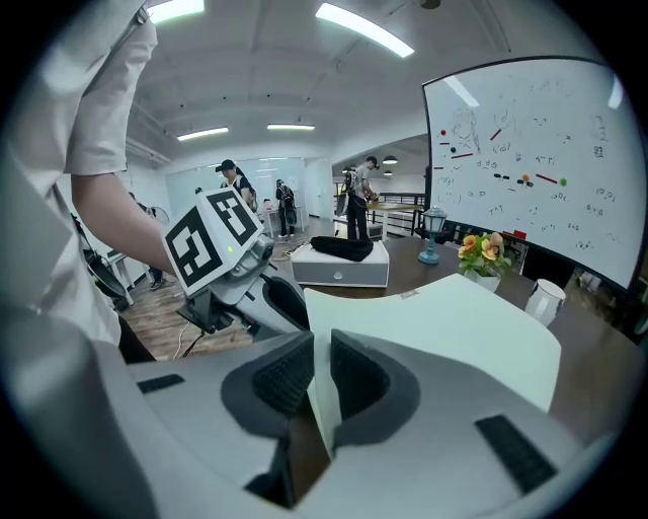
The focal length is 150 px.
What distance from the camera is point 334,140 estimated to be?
4319mm

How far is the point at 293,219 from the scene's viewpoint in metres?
3.401

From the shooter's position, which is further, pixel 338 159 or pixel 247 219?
pixel 338 159

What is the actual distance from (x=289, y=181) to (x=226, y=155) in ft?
6.773

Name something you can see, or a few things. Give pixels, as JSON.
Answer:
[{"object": "top cover", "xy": [455, 323]}, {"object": "white cup", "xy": [546, 296]}]

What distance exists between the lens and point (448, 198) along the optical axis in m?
0.710

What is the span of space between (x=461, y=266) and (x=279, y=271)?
0.378m

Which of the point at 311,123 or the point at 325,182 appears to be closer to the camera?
the point at 311,123

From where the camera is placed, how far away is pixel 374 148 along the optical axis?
3.178 m

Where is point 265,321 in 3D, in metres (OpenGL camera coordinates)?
(-0.053, -0.060, -0.131)

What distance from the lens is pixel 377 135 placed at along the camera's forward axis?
2923mm

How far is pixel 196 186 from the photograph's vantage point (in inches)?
133.41

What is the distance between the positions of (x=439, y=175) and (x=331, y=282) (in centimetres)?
92.5

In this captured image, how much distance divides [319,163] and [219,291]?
5977 millimetres

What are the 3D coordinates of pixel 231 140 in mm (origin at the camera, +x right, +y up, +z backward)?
(-2606, 3328, -3335)

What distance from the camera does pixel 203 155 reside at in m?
3.154

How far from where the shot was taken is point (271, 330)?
0.133 meters

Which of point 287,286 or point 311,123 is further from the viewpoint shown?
point 311,123
